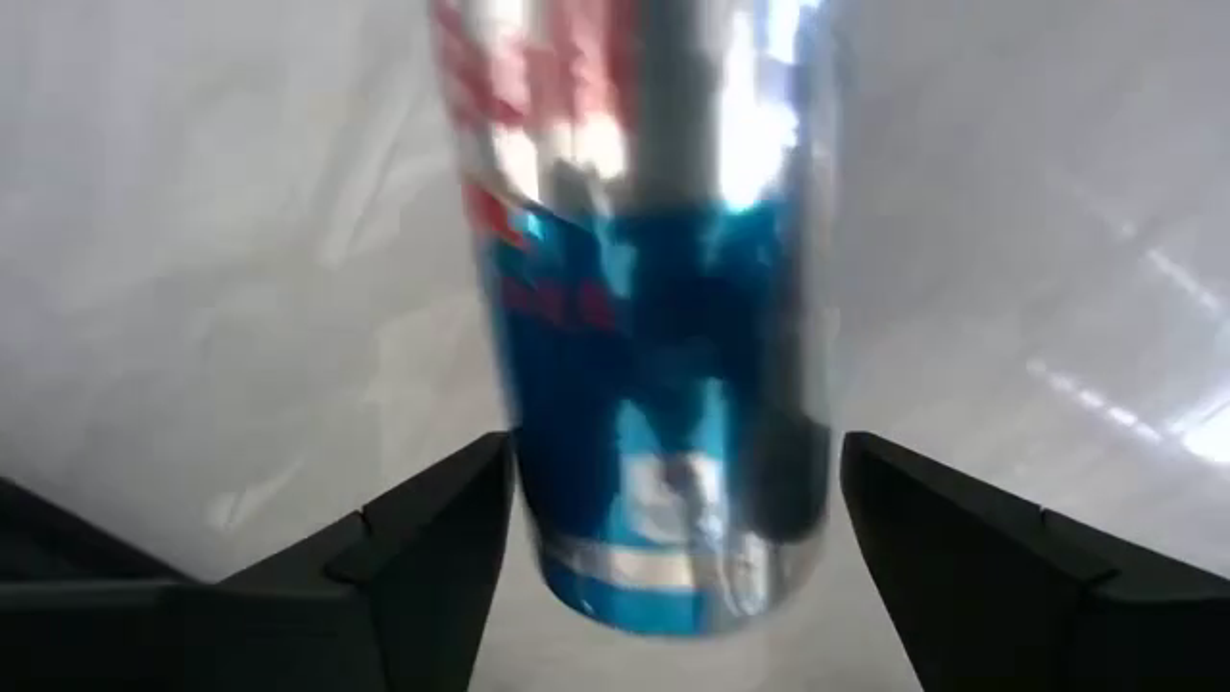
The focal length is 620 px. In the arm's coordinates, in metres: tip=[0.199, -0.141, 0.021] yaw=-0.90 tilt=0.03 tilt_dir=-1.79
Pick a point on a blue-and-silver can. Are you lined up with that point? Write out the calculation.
Blue-and-silver can: at (654, 310)
Spot straight below the gripper: (678, 460)
Offset right in the image ≈ -0.005 m
Offset up in the image ≈ 0.031 m
Image right, in the arm's axes = (cos(yaw), sin(yaw)) = (cos(-0.90), sin(-0.90)) = (0.622, -0.783)
Image up, in the arm's axes = (-sin(yaw), cos(yaw)) = (0.783, 0.622)
Move = offset right * image right + offset up * image up = -0.005 * (0.622, -0.783) + 0.031 * (0.783, 0.622) = (0.021, 0.023) m
New position = tip + move = (0.199, -0.141) + (0.021, 0.023) = (0.220, -0.118) m
Length of the move = sqrt(0.021^2 + 0.023^2) = 0.031 m
Lined up (within 0.02 m)? 0.031 >= 0.02, so no
